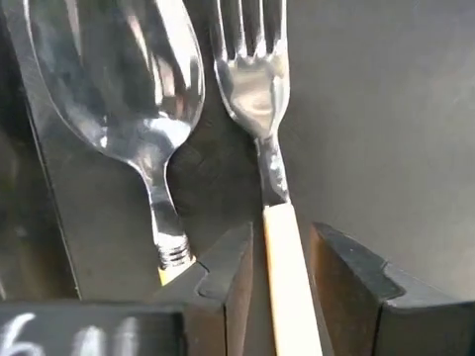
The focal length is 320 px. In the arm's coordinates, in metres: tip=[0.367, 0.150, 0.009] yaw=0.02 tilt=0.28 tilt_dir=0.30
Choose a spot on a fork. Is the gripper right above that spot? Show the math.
Fork: at (269, 178)
Spot straight below the gripper: (277, 227)
Offset right in the image ≈ -0.002 m
Offset up in the image ≈ 0.017 m
Image right, in the arm's axes = (cos(yaw), sin(yaw)) = (cos(0.02), sin(0.02)) = (1.000, 0.020)
Image up, in the arm's axes = (-sin(yaw), cos(yaw)) = (-0.020, 1.000)
Move = offset right · image right + offset up · image up = -0.002 · (1.000, 0.020) + 0.017 · (-0.020, 1.000) = (-0.002, 0.017) m
New position = tip + move = (0.367, 0.150) + (-0.002, 0.017) = (0.365, 0.167) m
Length of the move = √((-0.002)² + 0.017²) = 0.017 m
Lined up (within 0.02 m)? 0.017 < 0.02, so yes
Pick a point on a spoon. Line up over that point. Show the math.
Spoon: at (136, 99)
Spot straight below the gripper: (277, 227)
Offset right in the image ≈ -0.044 m
Offset up in the image ≈ 0.046 m
Image right, in the arm's axes = (cos(yaw), sin(yaw)) = (cos(0.02), sin(0.02)) = (1.000, 0.020)
Image up, in the arm's axes = (-sin(yaw), cos(yaw)) = (-0.020, 1.000)
Move = offset right · image right + offset up · image up = -0.044 · (1.000, 0.020) + 0.046 · (-0.020, 1.000) = (-0.045, 0.045) m
New position = tip + move = (0.367, 0.150) + (-0.045, 0.045) = (0.322, 0.195) m
Length of the move = √((-0.045)² + 0.045²) = 0.064 m
Lined up already (within 0.02 m)? 0.064 ≥ 0.02, so no
